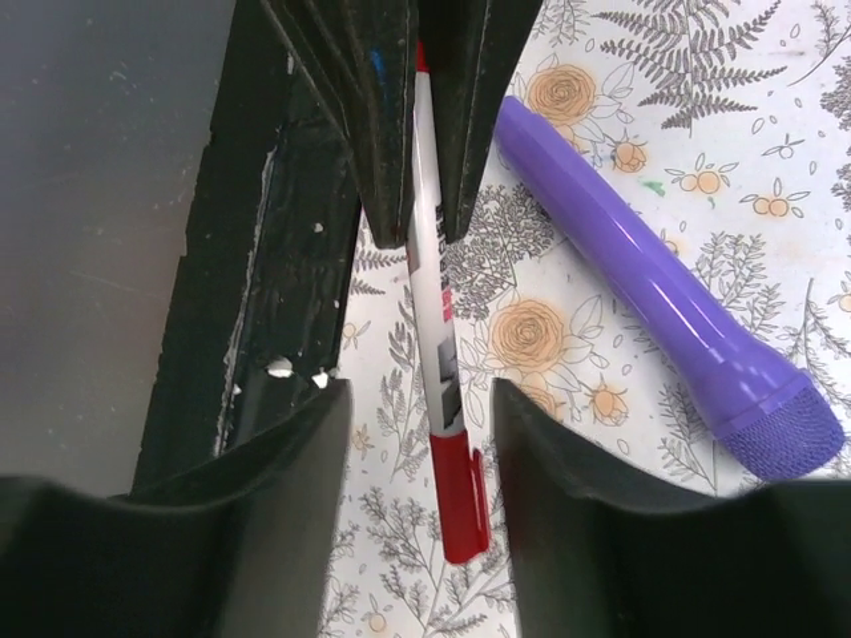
- TCP advance needed to reach the purple tube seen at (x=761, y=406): 3 centimeters
- measured depth of the red marker: 14 centimeters
